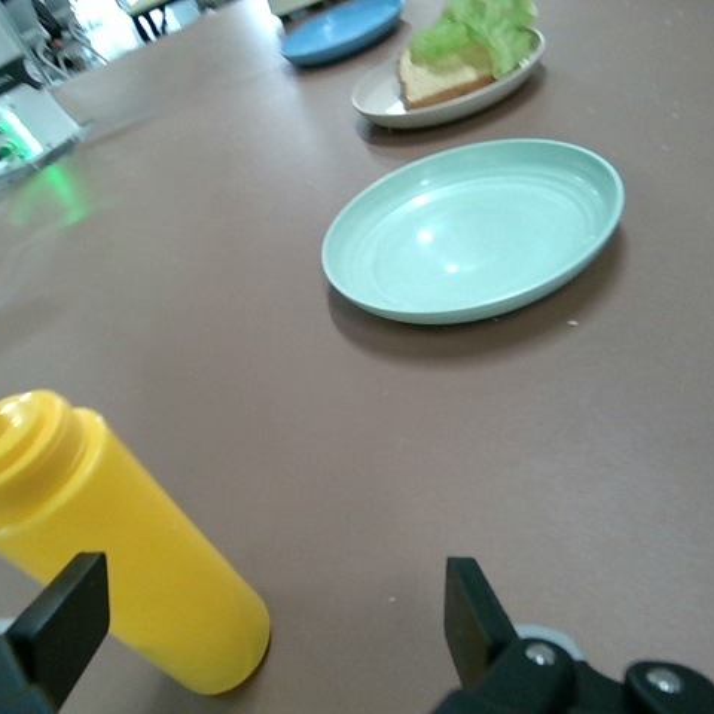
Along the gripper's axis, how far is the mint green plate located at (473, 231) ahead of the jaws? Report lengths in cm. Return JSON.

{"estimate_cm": 25.9}

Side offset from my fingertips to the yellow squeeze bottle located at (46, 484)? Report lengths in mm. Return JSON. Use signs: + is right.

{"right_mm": -64}

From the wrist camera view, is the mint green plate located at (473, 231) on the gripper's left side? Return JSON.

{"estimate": false}

